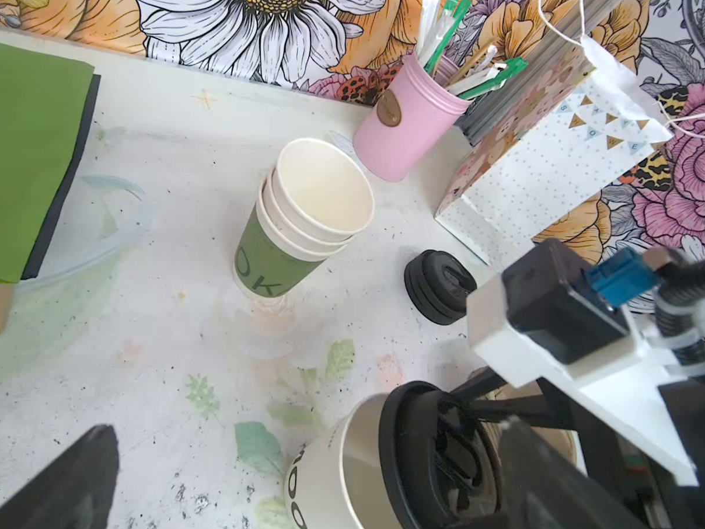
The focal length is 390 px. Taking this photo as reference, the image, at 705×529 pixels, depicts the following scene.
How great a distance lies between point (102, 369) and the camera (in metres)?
0.285

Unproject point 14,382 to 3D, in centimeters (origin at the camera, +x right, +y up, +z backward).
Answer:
(-23.0, -7.5, -25.2)

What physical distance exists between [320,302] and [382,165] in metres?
0.255

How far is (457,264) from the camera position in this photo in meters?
0.536

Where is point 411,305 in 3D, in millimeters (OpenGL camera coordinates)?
(70, -45, -507)

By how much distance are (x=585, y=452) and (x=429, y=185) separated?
1.742 feet

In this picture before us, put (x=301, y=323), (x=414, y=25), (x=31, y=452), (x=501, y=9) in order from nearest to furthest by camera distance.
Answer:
(x=31, y=452) → (x=301, y=323) → (x=414, y=25) → (x=501, y=9)

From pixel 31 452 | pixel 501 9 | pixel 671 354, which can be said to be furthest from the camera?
pixel 501 9

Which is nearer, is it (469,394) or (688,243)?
(469,394)

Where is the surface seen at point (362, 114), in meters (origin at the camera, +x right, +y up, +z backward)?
(0.015, 0.250, -0.678)

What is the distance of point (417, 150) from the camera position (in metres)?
0.574

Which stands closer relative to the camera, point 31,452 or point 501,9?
point 31,452

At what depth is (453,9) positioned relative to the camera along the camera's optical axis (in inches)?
19.43

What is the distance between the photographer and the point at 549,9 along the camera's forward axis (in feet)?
2.353

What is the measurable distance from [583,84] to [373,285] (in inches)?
12.70

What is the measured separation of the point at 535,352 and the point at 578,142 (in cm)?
43.4

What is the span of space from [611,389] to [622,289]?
1.61 inches

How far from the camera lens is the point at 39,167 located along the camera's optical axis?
0.263 m

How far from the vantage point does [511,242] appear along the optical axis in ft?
1.998

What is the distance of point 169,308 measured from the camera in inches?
13.18

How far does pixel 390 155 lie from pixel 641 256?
0.461 meters

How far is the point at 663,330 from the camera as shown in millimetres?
159

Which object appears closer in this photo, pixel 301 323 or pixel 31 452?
pixel 31 452
